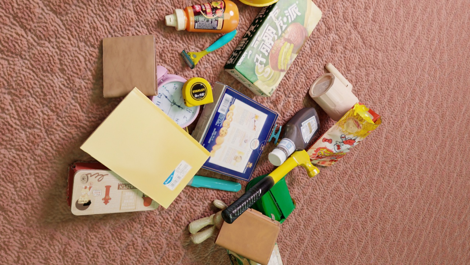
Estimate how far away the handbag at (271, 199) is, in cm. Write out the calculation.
Edges: (261, 175), (281, 223)
Real span ~ 13.4 cm
Apparent span = sqrt((281 - 261)**2 + (223 - 175)**2) = 52 px
Focal length ~ 340 px
Depth = focal length * real span / apparent span = 340 * 13.4 / 52 = 87.6 cm
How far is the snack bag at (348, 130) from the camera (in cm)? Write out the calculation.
Edges: (313, 163), (371, 109)
Real span ~ 20.2 cm
Apparent span = sqrt((371 - 313)**2 + (163 - 109)**2) = 79 px
Depth = focal length * real span / apparent span = 340 * 20.2 / 79 = 86.9 cm
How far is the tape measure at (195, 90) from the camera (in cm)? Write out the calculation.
Edges: (182, 91), (212, 91)
Real span ~ 6.0 cm
Apparent span = 212 - 182 = 30 px
Depth = focal length * real span / apparent span = 340 * 6.0 / 30 = 68.0 cm
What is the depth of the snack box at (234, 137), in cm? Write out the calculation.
Edges: (247, 97), (213, 171)
Real span ~ 18.5 cm
Apparent span = sqrt((247 - 213)**2 + (171 - 97)**2) = 81 px
Depth = focal length * real span / apparent span = 340 * 18.5 / 81 = 77.7 cm
